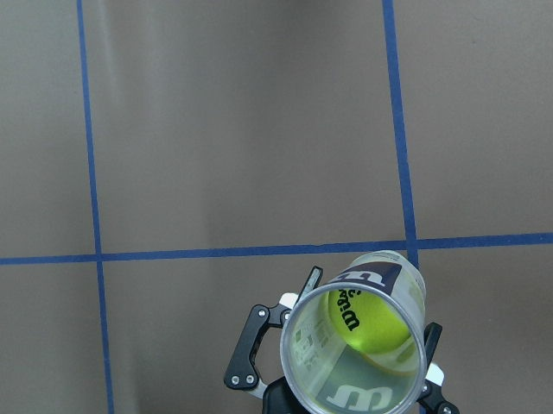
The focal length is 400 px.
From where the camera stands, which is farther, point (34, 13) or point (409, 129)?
point (34, 13)

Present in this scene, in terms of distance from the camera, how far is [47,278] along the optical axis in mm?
600

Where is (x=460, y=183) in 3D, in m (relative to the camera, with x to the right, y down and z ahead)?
(0.183, -0.022, 0.395)

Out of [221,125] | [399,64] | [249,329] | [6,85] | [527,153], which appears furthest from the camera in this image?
[6,85]

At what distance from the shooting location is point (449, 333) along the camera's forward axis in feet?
1.314

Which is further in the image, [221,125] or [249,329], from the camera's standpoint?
[221,125]

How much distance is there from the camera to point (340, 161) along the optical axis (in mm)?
438

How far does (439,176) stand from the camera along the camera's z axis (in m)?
0.402

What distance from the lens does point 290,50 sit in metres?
0.457

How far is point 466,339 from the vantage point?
395 millimetres

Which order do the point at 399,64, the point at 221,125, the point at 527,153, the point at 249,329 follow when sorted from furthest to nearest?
1. the point at 221,125
2. the point at 399,64
3. the point at 527,153
4. the point at 249,329

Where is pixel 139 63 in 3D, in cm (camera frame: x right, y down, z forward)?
(-18.4, -19.1, 53.4)

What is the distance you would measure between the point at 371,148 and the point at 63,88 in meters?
0.457

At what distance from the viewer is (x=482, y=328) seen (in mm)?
390

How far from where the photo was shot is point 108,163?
55.5 cm

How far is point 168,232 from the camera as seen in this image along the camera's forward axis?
0.521 meters

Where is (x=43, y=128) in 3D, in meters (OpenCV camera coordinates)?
(-0.351, -0.116, 0.599)

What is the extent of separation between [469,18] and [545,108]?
0.371 feet

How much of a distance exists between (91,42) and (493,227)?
0.565 metres

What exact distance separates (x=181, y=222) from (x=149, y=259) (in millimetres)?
71

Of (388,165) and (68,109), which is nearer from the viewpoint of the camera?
(388,165)

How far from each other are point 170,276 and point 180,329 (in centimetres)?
7.0

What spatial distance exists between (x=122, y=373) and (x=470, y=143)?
1.724 feet
